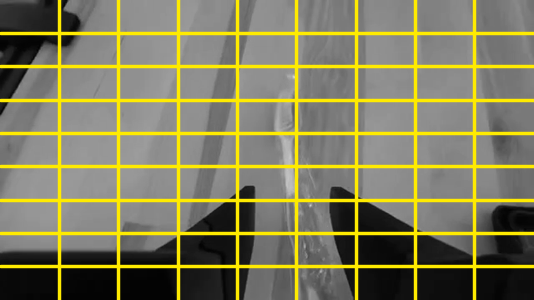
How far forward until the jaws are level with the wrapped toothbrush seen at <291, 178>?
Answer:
5.0 cm
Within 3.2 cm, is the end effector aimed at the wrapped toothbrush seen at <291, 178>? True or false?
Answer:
True
